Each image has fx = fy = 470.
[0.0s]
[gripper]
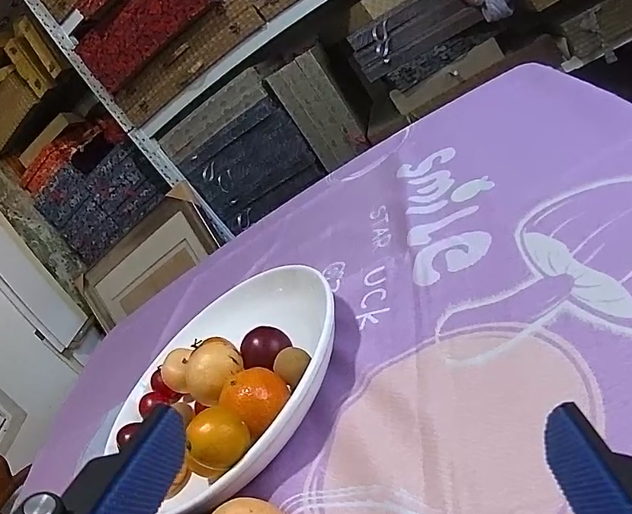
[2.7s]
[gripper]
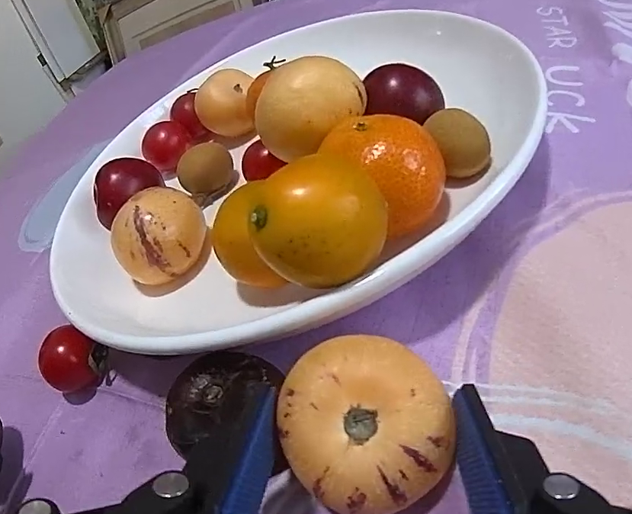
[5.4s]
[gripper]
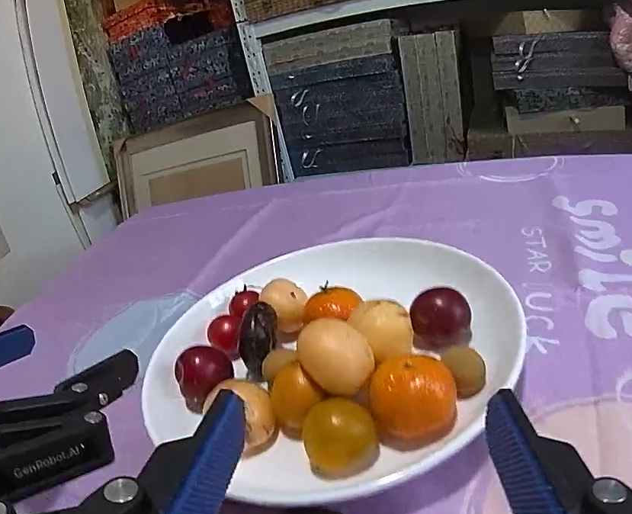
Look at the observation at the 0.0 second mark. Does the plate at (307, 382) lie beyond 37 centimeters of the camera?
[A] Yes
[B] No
[B] No

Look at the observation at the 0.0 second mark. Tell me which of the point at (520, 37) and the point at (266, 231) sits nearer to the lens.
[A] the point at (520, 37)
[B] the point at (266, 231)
[B] the point at (266, 231)

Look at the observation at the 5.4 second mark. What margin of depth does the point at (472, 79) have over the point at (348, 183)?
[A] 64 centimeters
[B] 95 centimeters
[A] 64 centimeters

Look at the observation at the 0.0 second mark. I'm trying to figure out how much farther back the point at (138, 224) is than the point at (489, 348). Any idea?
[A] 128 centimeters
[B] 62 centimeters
[A] 128 centimeters

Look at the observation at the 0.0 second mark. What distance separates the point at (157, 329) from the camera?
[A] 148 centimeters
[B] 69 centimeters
[B] 69 centimeters

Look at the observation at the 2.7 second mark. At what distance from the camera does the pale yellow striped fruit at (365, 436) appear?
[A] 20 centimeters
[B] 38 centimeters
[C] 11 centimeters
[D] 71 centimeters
[C] 11 centimeters

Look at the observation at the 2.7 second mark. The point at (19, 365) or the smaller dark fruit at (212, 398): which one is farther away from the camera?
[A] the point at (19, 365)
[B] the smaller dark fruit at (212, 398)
[A] the point at (19, 365)

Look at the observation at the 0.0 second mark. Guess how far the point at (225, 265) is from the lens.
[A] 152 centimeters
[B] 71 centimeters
[B] 71 centimeters

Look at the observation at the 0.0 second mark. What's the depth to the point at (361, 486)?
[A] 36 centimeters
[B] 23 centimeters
[B] 23 centimeters

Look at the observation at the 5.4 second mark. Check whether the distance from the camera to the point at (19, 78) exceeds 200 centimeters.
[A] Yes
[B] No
[B] No

